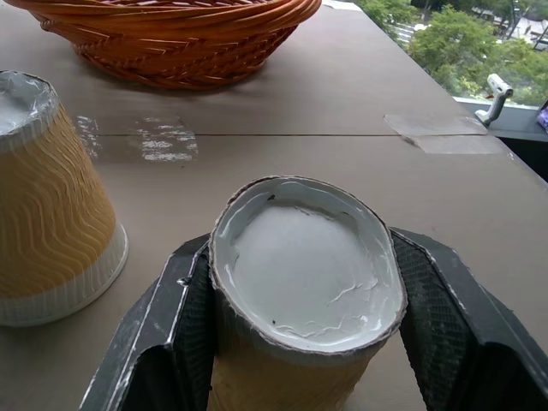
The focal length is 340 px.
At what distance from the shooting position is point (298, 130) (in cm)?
25.5

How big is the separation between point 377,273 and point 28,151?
0.348 ft

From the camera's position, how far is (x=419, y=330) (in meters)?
0.08

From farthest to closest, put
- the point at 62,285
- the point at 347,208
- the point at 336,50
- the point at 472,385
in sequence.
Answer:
the point at 336,50, the point at 62,285, the point at 347,208, the point at 472,385

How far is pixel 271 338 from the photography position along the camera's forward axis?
6.8 cm

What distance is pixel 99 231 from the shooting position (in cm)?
13.4

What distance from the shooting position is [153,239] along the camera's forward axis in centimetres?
16.4

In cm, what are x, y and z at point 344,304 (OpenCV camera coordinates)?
(1.7, 2.3, 7.7)

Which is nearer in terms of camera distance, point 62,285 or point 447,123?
point 62,285

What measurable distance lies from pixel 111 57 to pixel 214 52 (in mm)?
80

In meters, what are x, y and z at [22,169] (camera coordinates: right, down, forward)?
(-0.074, -0.011, 0.101)

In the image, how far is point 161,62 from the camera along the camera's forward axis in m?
0.26

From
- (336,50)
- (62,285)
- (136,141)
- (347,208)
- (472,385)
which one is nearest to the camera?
(472,385)

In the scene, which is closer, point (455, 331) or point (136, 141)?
point (455, 331)

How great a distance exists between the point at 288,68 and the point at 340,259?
289 mm

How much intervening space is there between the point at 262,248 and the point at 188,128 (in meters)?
0.18

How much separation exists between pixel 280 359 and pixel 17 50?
0.36 m

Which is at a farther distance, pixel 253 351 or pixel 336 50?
pixel 336 50

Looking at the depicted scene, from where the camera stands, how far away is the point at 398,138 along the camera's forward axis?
26.2 cm

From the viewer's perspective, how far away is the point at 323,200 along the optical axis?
0.10m

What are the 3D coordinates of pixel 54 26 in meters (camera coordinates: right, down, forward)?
(-0.164, -0.136, 0.254)

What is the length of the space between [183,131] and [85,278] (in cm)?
13.3

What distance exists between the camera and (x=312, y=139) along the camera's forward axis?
9.79 inches
